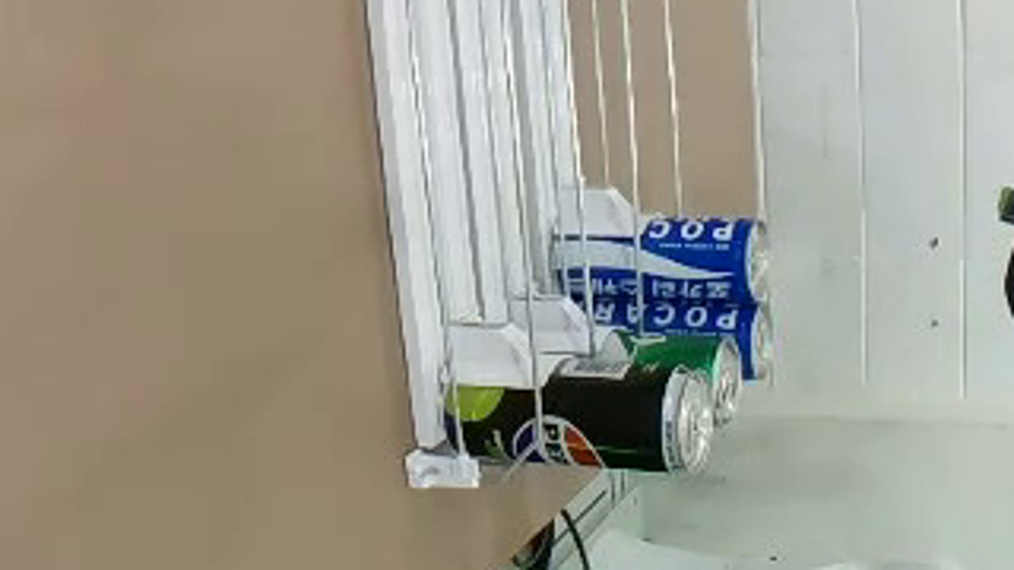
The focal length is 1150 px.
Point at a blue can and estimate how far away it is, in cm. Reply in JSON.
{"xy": [695, 258], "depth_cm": 70.2}
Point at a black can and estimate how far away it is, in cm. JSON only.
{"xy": [625, 416], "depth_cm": 56.2}
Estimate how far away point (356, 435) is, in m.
0.55
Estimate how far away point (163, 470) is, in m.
0.43
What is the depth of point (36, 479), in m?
0.37
